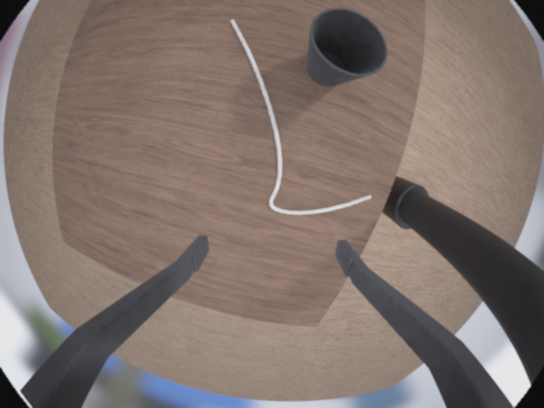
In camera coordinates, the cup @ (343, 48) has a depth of 20.7 cm.
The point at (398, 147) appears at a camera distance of 28.6 cm.
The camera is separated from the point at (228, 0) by 19.9 cm.
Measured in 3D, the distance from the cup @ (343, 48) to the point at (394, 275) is 172.2 cm.
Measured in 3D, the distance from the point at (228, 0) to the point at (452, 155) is 169.0 cm.
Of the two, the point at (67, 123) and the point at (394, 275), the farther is the point at (394, 275).
